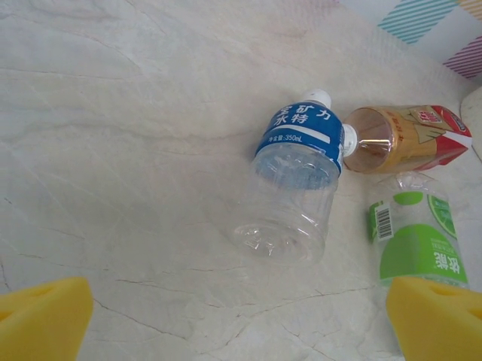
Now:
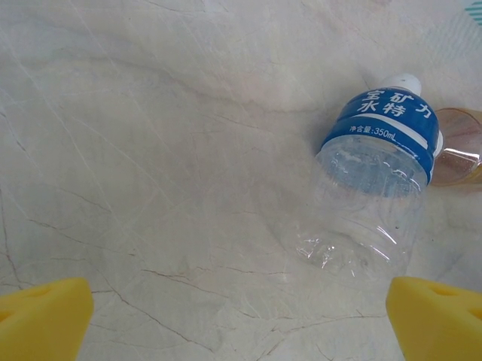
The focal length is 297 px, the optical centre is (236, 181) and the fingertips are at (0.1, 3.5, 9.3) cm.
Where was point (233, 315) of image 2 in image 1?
[199, 307]
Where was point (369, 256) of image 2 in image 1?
[296, 235]
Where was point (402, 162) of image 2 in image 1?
[310, 156]
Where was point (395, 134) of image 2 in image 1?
[300, 137]
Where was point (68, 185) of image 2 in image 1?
[47, 223]
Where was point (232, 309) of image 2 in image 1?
[198, 302]
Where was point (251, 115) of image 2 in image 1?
[192, 145]
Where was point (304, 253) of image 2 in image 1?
[250, 245]
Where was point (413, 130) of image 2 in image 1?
[315, 131]
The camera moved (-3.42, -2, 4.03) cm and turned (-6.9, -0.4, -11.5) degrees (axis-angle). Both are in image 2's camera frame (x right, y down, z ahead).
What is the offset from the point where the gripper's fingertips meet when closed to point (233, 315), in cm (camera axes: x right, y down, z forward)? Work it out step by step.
Match in image 1: (199, 307)
Lens distortion: small
Without the rotation = (199, 307) rotated by (6.9, 0.4, 11.5) degrees = (183, 258)
Shift in y = 258 − 315 = -57 px
Pixels from centre = 258 − 181 = 77 px
Depth = (focal length × move down − pixels from centre × move ahead) ÷ shift = (297 × (-2) − 77 × 4.03) ÷ (-57) = (-594 − 310.31) ÷ (-57) = -904.31 ÷ (-57) = 15.9 cm
Right of the camera = (x − centre x) × depth ÷ focal length = (233 − 236) × 15.9 ÷ 297 = -0.2 cm
Down from the camera = (y − centre y) × depth ÷ focal length = (315 − 181) × 15.9 ÷ 297 = 7.2 cm
From the fingertips = (right, down, depth) − fingertips = (-0.2, 7.2, 15.9) − (0.1, 3.5, 9.3) = (-0.3, 3.7, 6.6) cm
Between the fingers? no
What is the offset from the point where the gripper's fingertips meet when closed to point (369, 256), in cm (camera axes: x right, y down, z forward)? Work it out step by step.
Match in image 1: (296, 235)
Lens distortion: small
Without the rotation = (296, 235) rotated by (6.9, 0.4, 11.5) degrees = (289, 210)
Shift in x = 289 − 369 = -80 px
Pixels from centre = 289 − 236 = 53 px
Depth = (focal length × move right − pixels from centre × move ahead) ÷ shift = (297 × (-3.42) − 53 × 4.03) ÷ (-80) = (-1015.74 − 213.59) ÷ (-80) = -1229.33 ÷ (-80) = 15.4 cm
Right of the camera = (x − centre x) × depth ÷ focal length = (369 − 236) × 15.4 ÷ 297 = 6.9 cm
Down from the camera = (y − centre y) × depth ÷ focal length = (256 − 181) × 15.4 ÷ 297 = 3.9 cm
From the fingertips = (right, down, depth) − fingertips = (6.9, 3.9, 15.4) − (0.1, 3.5, 9.3) = (6.8, 0.4, 6.1) cm
Between the fingers? no
